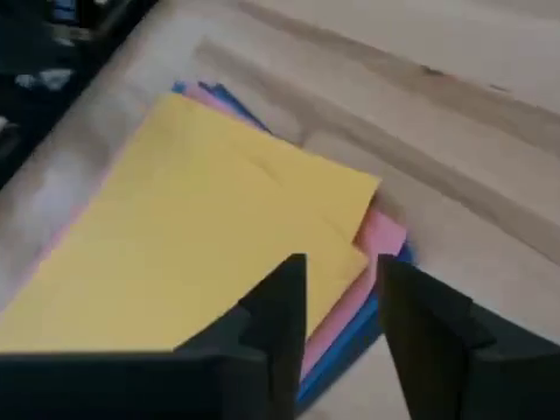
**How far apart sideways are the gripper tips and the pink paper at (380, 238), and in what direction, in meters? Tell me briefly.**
Looks like 0.021 m right.

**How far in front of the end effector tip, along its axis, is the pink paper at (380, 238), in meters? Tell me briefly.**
About 0.065 m.

